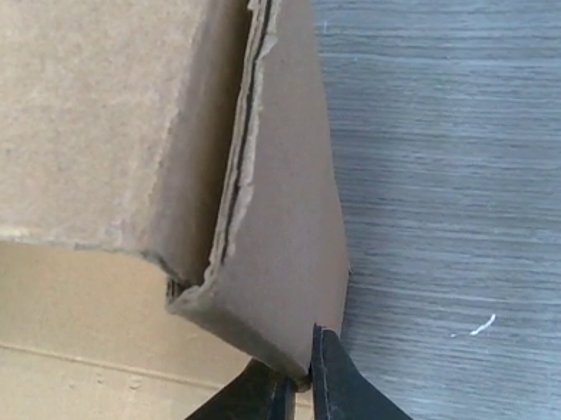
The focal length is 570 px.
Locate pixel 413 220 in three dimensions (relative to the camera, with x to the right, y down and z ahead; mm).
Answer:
(55, 4, 232)

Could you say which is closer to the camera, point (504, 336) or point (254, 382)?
point (254, 382)

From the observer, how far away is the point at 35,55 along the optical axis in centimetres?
7.9

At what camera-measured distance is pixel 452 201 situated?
0.228 metres

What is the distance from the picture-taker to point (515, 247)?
0.718ft

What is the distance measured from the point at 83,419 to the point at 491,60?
0.238 meters

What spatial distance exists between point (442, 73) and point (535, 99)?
3.8 cm

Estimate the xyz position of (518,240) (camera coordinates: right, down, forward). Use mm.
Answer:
(95, 12, 219)

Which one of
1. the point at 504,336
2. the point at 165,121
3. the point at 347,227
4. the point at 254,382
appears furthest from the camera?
the point at 347,227

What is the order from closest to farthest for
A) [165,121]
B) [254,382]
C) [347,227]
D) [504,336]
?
[165,121]
[254,382]
[504,336]
[347,227]

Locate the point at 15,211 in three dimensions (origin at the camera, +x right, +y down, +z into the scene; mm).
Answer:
(-31, 0, 69)

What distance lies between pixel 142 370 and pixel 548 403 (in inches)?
6.81

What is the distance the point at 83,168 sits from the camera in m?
0.070

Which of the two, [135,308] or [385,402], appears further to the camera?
[135,308]

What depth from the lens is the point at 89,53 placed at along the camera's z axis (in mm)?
78

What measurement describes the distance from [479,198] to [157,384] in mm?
162

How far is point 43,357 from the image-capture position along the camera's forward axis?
0.265 metres

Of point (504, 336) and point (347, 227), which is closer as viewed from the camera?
point (504, 336)

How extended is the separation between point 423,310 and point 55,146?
18.3 centimetres

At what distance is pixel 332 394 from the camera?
3.66 inches

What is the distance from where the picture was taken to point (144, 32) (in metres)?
0.078

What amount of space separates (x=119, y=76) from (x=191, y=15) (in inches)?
0.49

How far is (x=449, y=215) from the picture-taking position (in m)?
0.228
